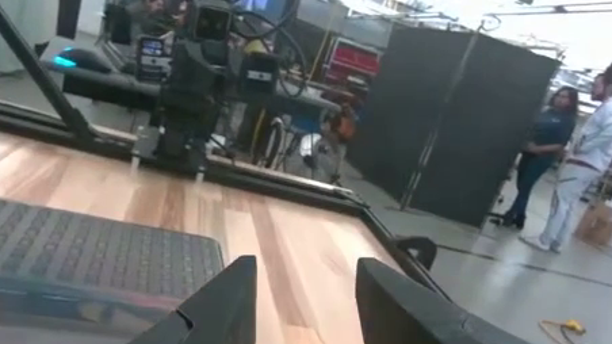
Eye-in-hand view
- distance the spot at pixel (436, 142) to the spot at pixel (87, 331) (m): 4.26
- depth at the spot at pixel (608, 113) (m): 4.18
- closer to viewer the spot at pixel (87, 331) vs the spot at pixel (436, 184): spot at pixel (87, 331)
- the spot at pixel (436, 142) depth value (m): 4.30
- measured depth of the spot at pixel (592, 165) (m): 4.28
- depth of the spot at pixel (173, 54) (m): 0.54
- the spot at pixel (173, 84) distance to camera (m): 0.55
